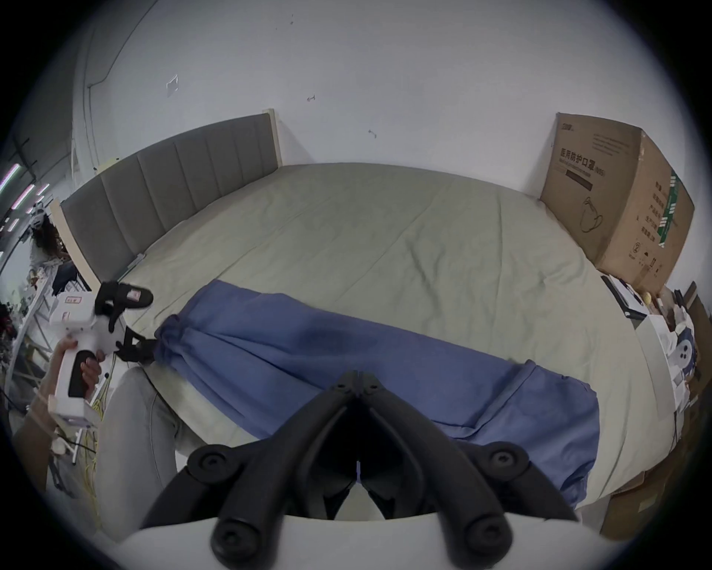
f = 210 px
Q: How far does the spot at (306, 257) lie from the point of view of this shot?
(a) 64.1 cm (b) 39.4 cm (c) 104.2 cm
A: (b)
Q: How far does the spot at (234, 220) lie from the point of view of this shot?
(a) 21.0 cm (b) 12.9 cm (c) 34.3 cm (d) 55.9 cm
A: (d)
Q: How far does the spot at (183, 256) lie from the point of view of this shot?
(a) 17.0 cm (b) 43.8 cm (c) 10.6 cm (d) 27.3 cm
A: (b)
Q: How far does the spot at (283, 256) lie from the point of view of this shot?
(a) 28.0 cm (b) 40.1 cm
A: (b)
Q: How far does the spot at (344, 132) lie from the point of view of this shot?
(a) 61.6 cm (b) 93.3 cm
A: (b)
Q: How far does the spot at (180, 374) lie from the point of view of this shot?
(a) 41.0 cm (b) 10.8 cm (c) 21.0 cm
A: (c)
